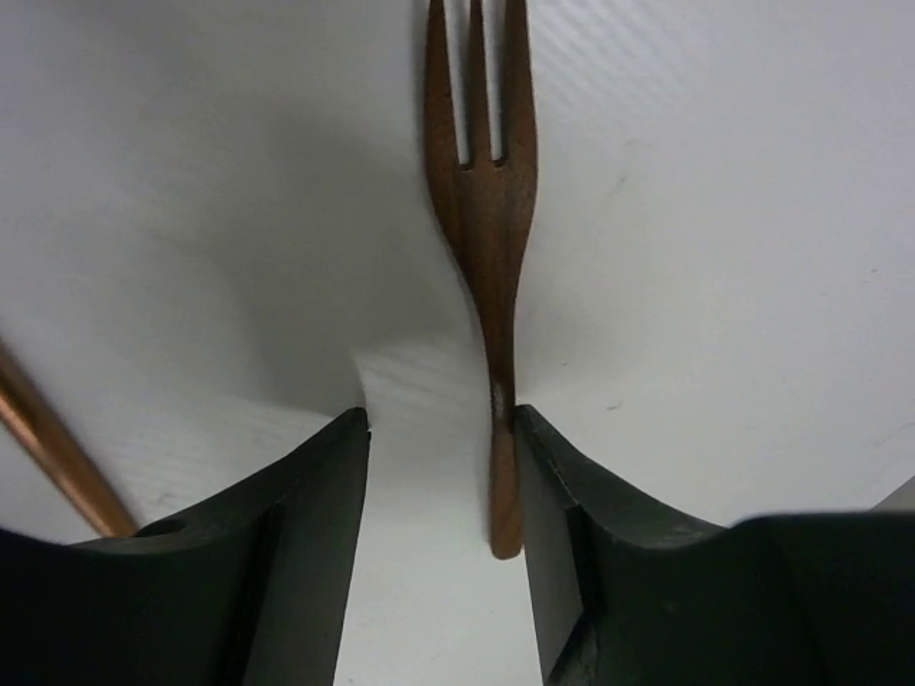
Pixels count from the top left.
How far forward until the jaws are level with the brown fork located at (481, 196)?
approx. 2.4 centimeters
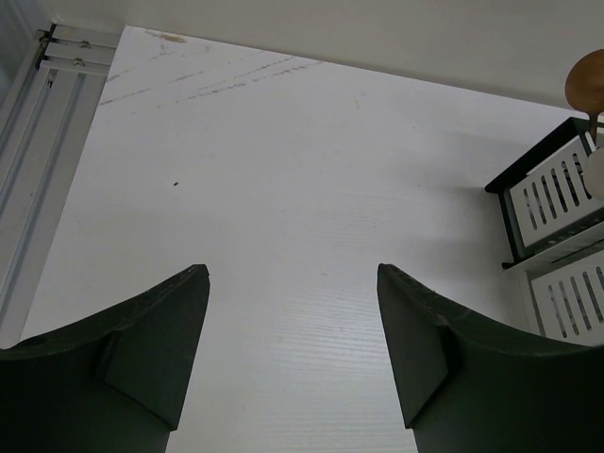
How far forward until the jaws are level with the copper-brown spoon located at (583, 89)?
approx. 21.6 centimeters
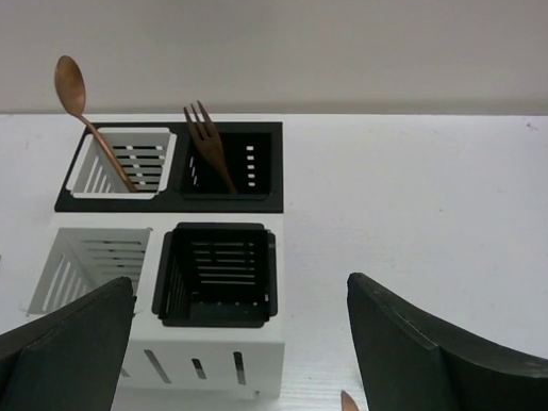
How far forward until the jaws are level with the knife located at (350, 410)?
approx. 3.2 centimeters
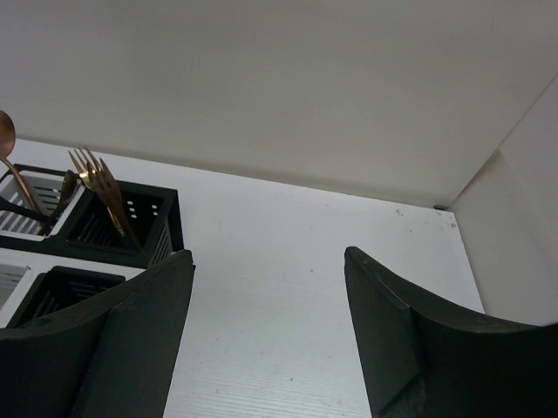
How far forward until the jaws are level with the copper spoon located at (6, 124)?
approx. 23.4 centimeters
